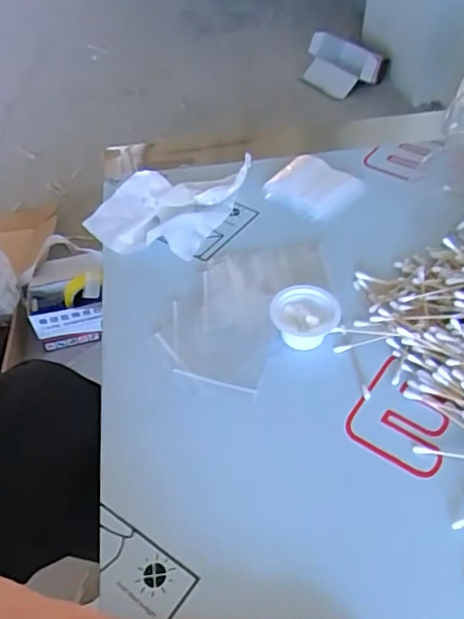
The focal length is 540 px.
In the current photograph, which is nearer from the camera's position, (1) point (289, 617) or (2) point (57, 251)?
(1) point (289, 617)

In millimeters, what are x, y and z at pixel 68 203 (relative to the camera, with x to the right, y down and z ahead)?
(-422, -274, 1418)

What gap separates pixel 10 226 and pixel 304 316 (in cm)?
100.9

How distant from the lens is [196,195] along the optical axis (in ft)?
1.81

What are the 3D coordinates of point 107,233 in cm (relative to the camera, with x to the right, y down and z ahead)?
(-11.9, -7.2, 52.4)

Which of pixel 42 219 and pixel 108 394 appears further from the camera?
pixel 42 219

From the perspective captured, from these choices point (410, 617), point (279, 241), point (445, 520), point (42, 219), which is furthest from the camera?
point (42, 219)

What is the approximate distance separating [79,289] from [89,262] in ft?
0.34

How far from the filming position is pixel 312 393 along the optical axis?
0.41 metres

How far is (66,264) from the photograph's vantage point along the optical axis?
107.3cm

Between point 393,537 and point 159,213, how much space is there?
35.4 cm

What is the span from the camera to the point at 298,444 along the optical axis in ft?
1.26

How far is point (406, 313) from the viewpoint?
43.7 centimetres

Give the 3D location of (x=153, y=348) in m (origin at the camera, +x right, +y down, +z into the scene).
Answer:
(-0.063, 0.031, 0.441)

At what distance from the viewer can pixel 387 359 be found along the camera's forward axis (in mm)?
424

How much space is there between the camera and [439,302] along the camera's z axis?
1.448 ft

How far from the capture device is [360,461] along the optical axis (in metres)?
0.37

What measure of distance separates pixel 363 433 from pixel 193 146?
0.41 meters

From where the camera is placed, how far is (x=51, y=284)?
1020mm

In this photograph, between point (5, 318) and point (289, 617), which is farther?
point (5, 318)

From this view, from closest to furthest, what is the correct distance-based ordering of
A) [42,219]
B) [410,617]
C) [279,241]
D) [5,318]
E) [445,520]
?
[410,617], [445,520], [279,241], [5,318], [42,219]

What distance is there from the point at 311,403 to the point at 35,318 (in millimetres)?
705

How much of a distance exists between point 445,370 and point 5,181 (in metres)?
1.37
